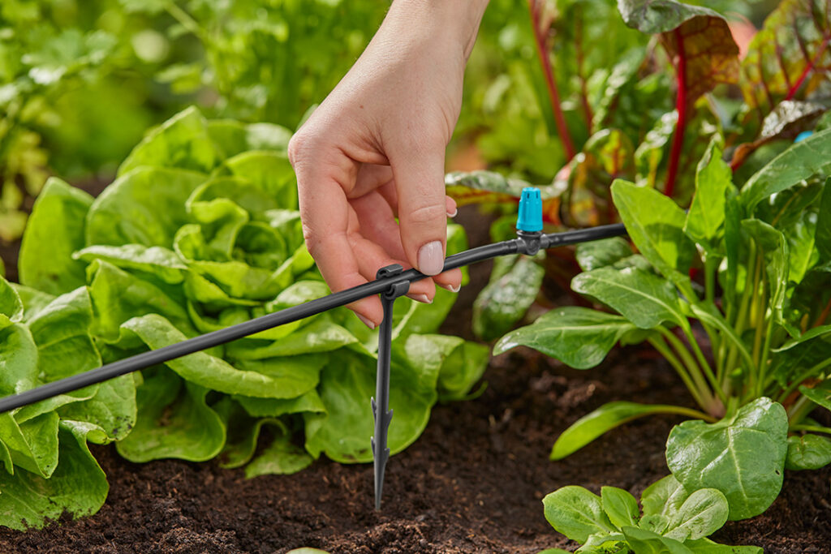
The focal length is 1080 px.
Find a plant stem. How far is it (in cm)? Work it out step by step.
Location: (681, 117)
Endpoints: (670, 195), (679, 31)
Apparent size = sqrt((679 - 670)^2 + (195 - 31)^2) = 164 px
True size: about 11.1 cm
Depth = focal length * true size / apparent size = 1080 * 11.1 / 164 = 73.1 cm
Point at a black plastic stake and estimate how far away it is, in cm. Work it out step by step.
Location: (384, 378)
Endpoints: (376, 508), (392, 265)
Apparent size = sqrt((392 - 376)^2 + (508 - 265)^2) = 244 px
True size: about 13.0 cm
Depth = focal length * true size / apparent size = 1080 * 13.0 / 244 = 57.5 cm
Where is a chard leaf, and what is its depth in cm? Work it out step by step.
Location: (570, 335)
Endpoints: (493, 346), (635, 328)
Apparent size = sqrt((635 - 493)^2 + (346 - 328)^2) = 143 px
True size: about 8.4 cm
Depth = focal length * true size / apparent size = 1080 * 8.4 / 143 = 63.4 cm
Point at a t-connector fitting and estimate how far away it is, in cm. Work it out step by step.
Location: (530, 221)
Endpoints: (530, 186), (531, 255)
Apparent size = sqrt((531 - 530)^2 + (255 - 186)^2) = 69 px
True size: about 3.8 cm
Depth = focal length * true size / apparent size = 1080 * 3.8 / 69 = 59.5 cm
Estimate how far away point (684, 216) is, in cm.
65.8
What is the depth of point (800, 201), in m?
0.64
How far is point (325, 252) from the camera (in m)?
0.57
